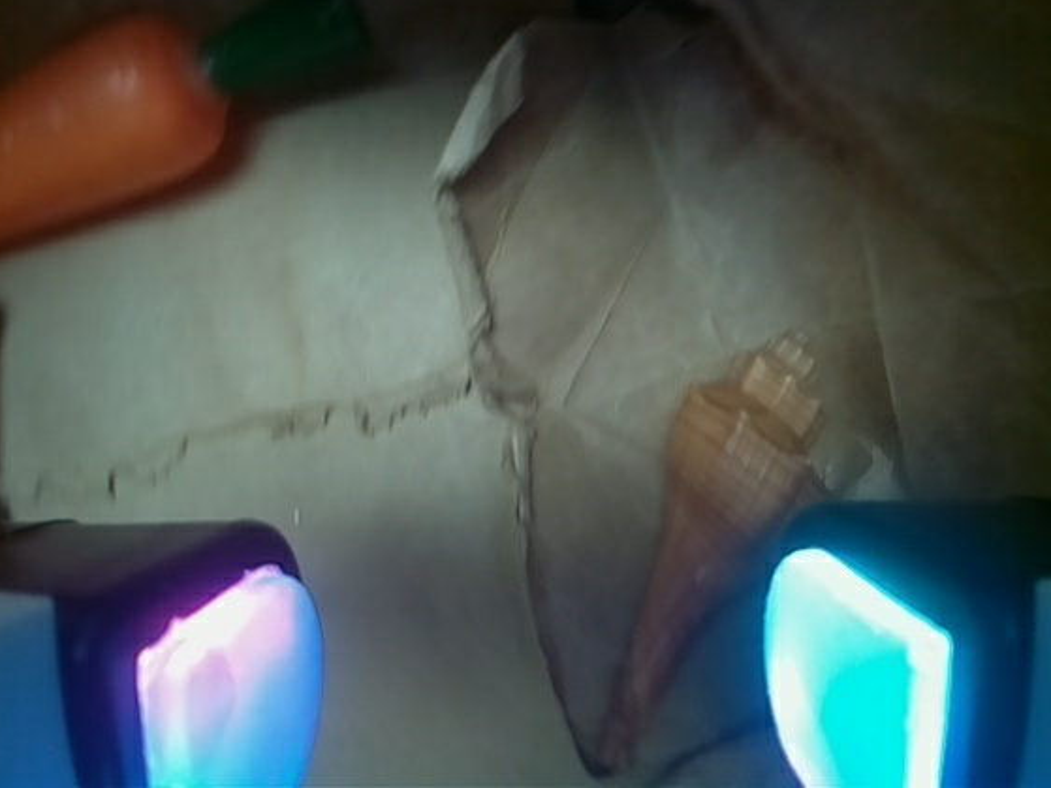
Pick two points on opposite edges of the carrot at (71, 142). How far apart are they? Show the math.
True span ≈ 3.0 cm
Edges: (35, 69), (104, 208)
Span in pixels = √((104 - 35)² + (208 - 69)²) = 155 px
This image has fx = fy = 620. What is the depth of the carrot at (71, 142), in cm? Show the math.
Distance = focal length · true span / span in pixels = 620 · 3.0 / 155 = 12.0 cm
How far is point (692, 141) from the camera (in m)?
0.13
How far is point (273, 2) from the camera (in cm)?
11.8
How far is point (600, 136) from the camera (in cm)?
13.3
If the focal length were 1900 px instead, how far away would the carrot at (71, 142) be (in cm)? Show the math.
Distance = focal length · true span / span in pixels = 1900 · 3.0 / 155 = 36.8 cm
